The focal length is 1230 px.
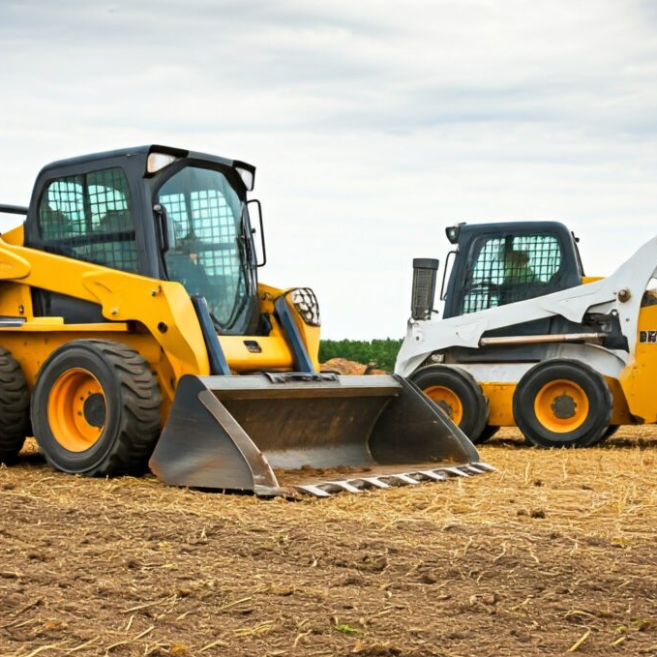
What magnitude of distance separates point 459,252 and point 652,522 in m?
7.80

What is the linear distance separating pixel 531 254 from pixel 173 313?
22.4 ft

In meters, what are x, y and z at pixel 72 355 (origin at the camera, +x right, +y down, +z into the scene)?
(-1.92, 0.20, 9.18)

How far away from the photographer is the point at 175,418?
836 centimetres

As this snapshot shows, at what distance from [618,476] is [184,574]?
5.48m

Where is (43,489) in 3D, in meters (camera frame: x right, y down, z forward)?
(-1.96, 1.10, 8.48)

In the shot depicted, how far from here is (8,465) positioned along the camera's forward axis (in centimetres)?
1018

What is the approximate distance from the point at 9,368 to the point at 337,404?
8.76 ft

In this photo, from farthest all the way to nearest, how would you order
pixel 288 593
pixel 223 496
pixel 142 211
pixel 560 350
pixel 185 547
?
1. pixel 560 350
2. pixel 142 211
3. pixel 223 496
4. pixel 185 547
5. pixel 288 593

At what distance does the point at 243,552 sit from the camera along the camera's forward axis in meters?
6.13

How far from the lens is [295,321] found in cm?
1021

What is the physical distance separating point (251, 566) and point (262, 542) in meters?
0.53

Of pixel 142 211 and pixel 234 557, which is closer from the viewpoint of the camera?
pixel 234 557

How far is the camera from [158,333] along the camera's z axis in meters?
8.98

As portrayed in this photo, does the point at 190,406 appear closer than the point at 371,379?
Yes

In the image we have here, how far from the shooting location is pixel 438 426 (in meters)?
10.2

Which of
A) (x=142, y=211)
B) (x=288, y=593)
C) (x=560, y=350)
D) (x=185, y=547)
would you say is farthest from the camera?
(x=560, y=350)

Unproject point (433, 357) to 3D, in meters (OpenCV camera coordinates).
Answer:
(1.28, 0.35, 14.92)

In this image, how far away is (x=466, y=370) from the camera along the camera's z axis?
47.6 feet

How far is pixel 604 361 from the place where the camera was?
13.6m

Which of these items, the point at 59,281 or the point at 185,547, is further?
the point at 59,281

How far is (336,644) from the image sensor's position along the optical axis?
4578 mm

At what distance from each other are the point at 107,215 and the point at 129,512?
337 cm
